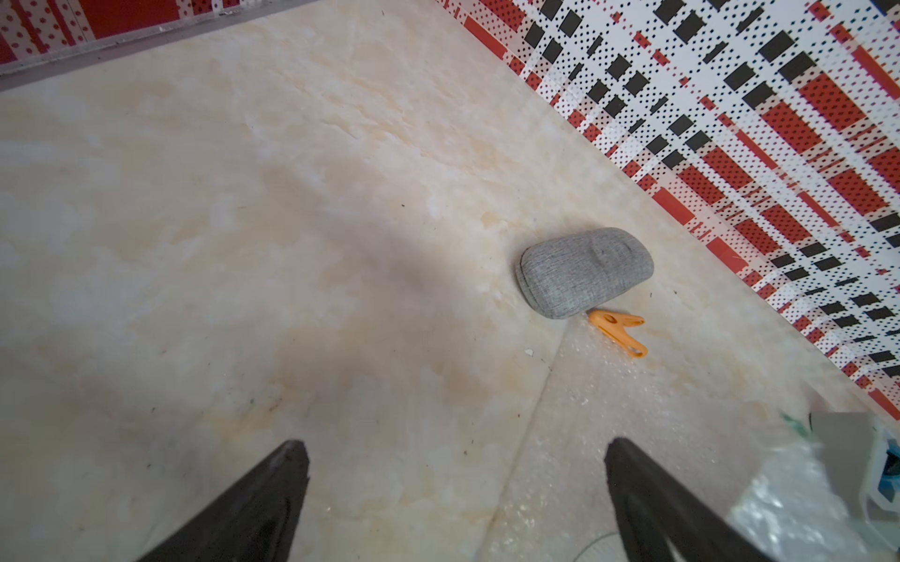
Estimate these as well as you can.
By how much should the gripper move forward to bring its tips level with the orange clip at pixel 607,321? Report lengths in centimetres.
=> Approximately 16.9 centimetres.
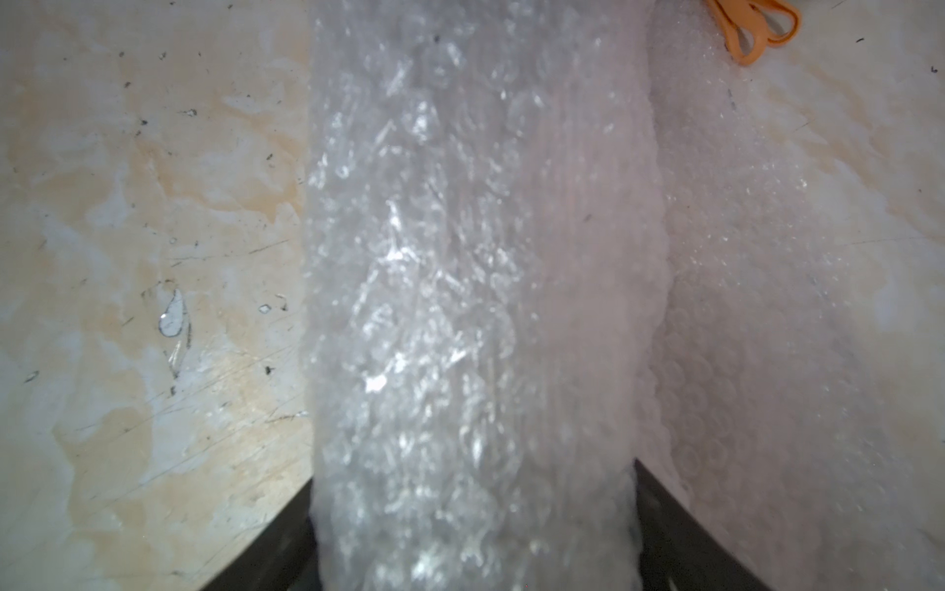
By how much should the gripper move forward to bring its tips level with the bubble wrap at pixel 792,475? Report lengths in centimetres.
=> Approximately 2.9 centimetres.
